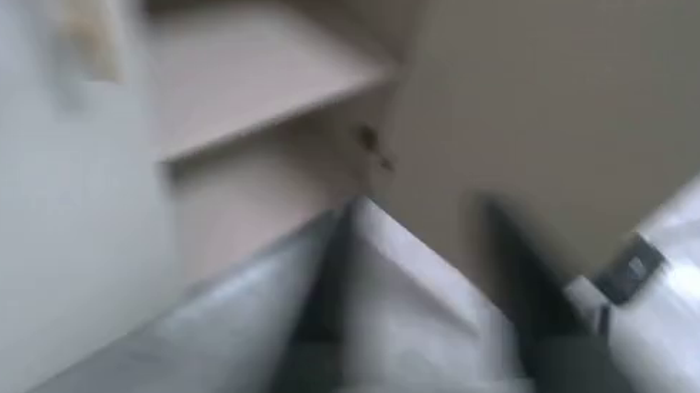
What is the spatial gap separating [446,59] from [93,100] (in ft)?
1.487

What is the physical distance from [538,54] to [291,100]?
1.043 ft

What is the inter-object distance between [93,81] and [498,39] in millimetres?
455

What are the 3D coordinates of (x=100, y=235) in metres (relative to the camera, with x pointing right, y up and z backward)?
(-0.251, -0.040, -0.485)

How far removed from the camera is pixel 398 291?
935 mm

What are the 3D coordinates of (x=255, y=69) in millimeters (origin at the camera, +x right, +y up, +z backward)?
(-127, 175, -659)

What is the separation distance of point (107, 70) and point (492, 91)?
1.514 feet

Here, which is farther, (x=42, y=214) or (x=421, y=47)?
(x=421, y=47)

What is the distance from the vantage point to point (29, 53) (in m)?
0.318

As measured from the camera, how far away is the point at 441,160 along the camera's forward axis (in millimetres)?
751

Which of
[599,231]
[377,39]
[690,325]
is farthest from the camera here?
[690,325]

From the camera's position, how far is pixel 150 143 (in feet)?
1.444

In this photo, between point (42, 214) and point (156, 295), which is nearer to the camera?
point (42, 214)

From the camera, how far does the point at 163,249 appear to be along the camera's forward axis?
1.956ft

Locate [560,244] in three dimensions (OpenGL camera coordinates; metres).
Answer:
(0.314, -0.071, -0.656)

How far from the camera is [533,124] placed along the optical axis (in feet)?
1.982

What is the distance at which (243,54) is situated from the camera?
2.209 feet

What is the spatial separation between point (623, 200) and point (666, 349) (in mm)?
610

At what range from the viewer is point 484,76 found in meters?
0.623

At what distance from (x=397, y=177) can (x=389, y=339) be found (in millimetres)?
309

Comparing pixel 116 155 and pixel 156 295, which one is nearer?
pixel 116 155

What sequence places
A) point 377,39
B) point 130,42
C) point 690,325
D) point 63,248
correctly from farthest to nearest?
point 690,325 → point 377,39 → point 63,248 → point 130,42

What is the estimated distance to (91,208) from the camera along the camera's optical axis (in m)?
0.449
